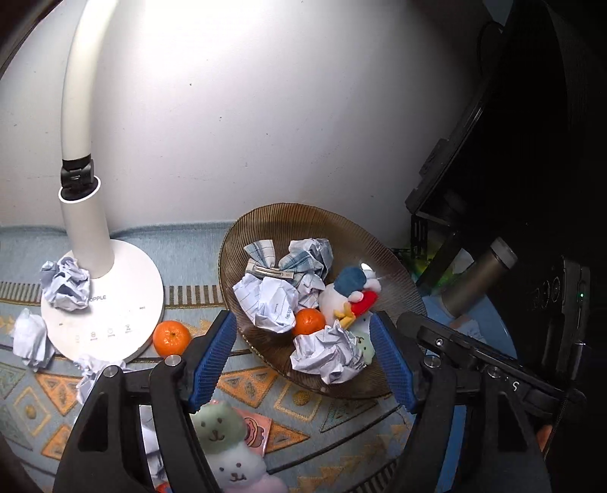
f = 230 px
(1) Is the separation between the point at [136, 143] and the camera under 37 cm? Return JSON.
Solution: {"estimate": true}
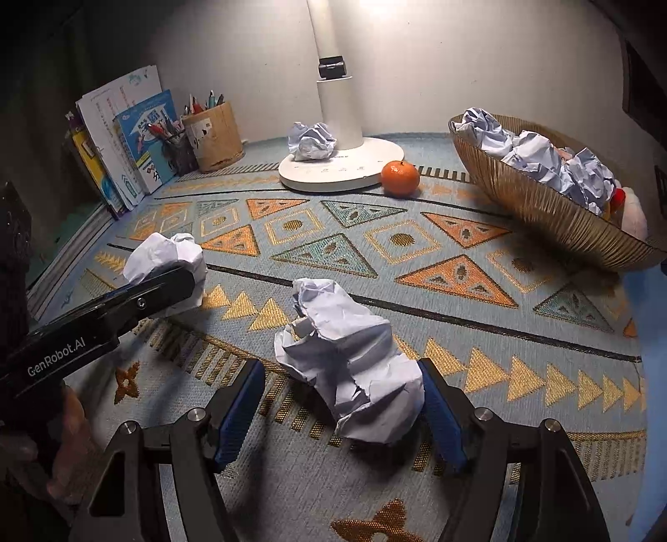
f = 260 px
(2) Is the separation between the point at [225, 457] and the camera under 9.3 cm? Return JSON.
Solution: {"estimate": true}
